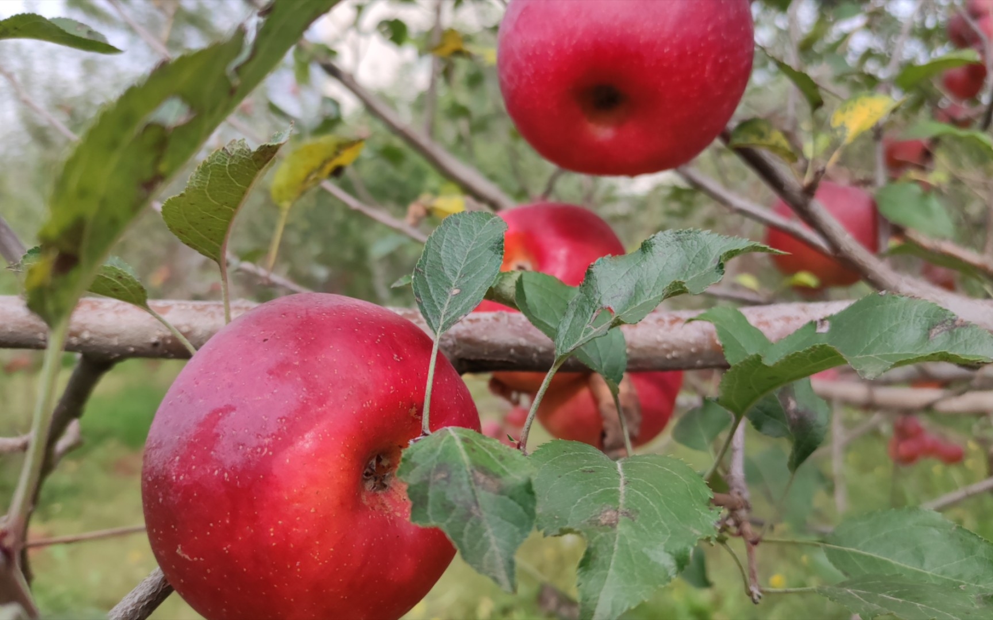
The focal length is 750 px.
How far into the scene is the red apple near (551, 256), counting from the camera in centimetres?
The z-distance from the camera to the red apple near (551, 256) is 32.5 cm.

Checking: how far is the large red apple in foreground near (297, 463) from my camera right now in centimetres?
Along the camera's viewing axis, the large red apple in foreground near (297, 463) is 16.5 cm out.

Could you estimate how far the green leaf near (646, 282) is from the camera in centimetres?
The distance between the lens and the green leaf near (646, 282) is 17.8 cm.

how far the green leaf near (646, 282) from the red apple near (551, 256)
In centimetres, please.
The distance from the green leaf near (646, 282) to the red apple near (551, 256) is 14.8 cm.

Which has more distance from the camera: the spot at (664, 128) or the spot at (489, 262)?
Of the spot at (489, 262) and the spot at (664, 128), the one with the larger depth is the spot at (664, 128).

